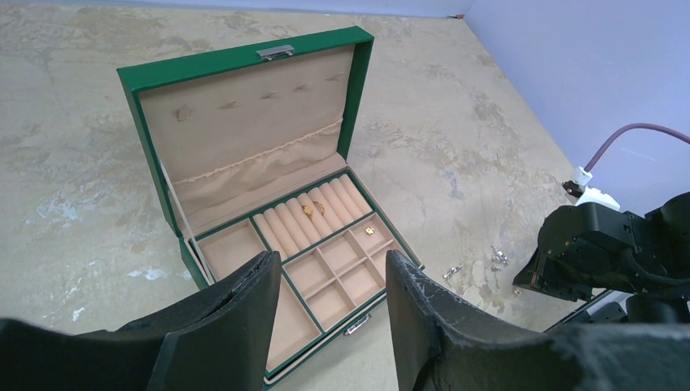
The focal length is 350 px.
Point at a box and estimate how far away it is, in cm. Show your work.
Location: (245, 110)
Edges: (244, 46), (307, 359)
Apparent size = √((307 - 244)² + (359 - 46)²) = 319 px
Real size ≈ 28.7 cm
Depth = focal length · real size / apparent size = 350 · 28.7 / 319 = 31.5 cm
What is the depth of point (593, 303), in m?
0.582
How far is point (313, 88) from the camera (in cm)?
36.1
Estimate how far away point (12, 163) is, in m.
0.384
